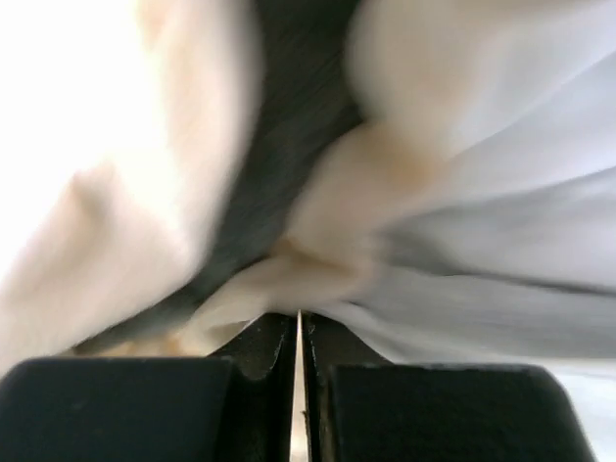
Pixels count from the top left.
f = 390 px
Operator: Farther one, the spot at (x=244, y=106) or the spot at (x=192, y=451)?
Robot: The spot at (x=244, y=106).
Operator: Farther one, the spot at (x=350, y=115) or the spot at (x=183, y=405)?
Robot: The spot at (x=350, y=115).
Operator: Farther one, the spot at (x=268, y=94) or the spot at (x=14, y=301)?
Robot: The spot at (x=14, y=301).
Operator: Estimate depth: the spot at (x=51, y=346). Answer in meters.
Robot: 0.162 m.
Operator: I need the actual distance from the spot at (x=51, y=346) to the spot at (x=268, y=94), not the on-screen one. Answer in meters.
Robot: 0.141 m.
